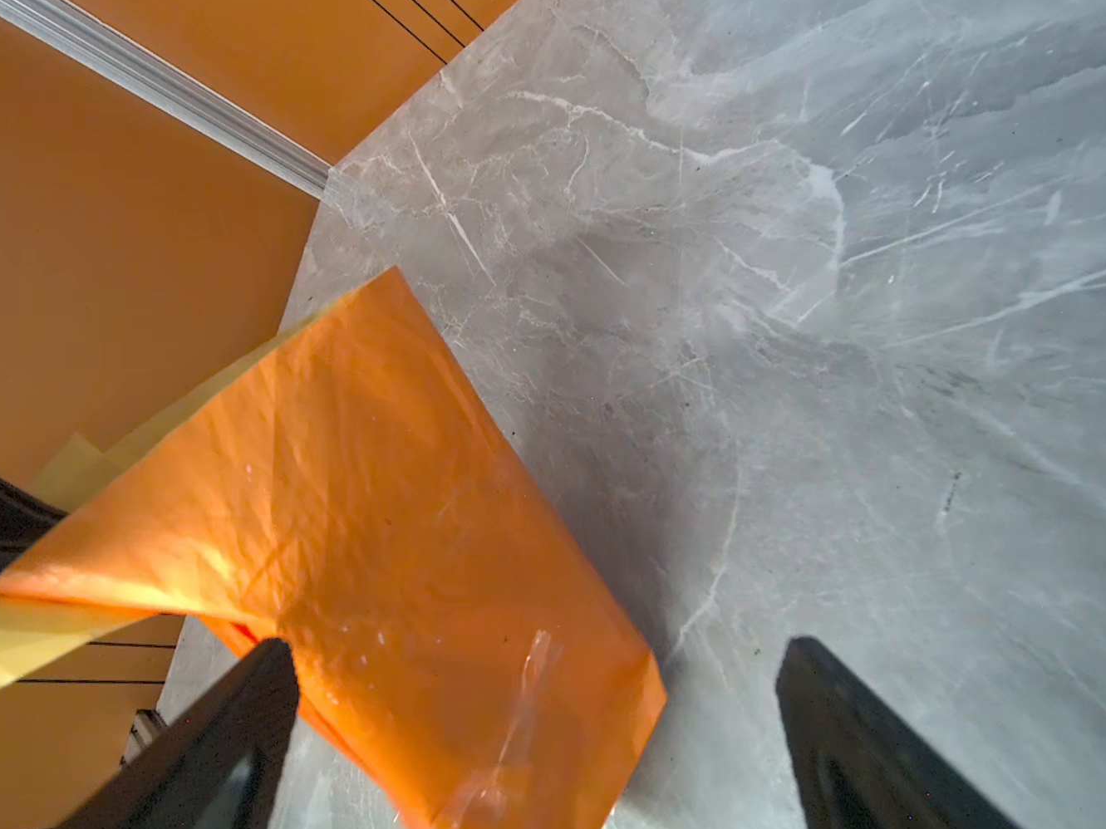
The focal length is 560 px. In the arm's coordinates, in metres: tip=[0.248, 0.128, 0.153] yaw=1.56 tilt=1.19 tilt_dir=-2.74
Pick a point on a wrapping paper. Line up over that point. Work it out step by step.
Wrapping paper: at (337, 516)
Going straight down, the gripper lands at: (851, 697)
Gap right in the picture: about -0.067 m
Gap up in the picture: about 0.036 m
Picture right, in the arm's axes = (cos(yaw), sin(yaw)) = (cos(1.56), sin(1.56)) = (0.011, 1.000)
Picture up, in the arm's axes = (-sin(yaw), cos(yaw)) = (-1.000, 0.011)
Move = gap right * picture right + gap up * picture up = -0.067 * (0.011, 1.000) + 0.036 * (-1.000, 0.011) = (-0.037, -0.067) m
Goal = tip + move = (0.248, 0.128) + (-0.037, -0.067) = (0.211, 0.061) m
Length of the move = sqrt((-0.037)^2 + (-0.067)^2) = 0.077 m
Already lined up (within 0.02 m)? 0.077 >= 0.02, so no
